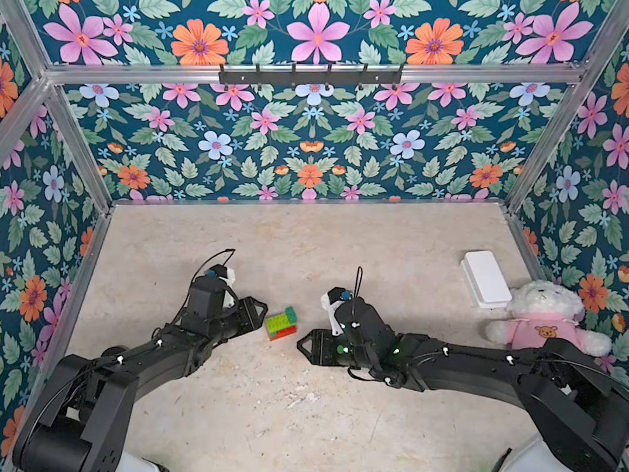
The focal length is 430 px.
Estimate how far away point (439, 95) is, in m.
1.014
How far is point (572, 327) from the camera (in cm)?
87.9
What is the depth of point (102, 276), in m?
1.078
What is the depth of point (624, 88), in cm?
87.1
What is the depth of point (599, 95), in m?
0.935
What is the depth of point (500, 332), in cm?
90.8
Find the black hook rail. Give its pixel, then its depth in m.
(259, 77), 0.944 m
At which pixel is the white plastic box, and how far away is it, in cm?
(483, 271), 101.7 cm
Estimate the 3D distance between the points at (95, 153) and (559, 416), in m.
1.129
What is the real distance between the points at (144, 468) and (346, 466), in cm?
37.4
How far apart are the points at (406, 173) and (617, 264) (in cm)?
52.3
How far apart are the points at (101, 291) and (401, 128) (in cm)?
84.8
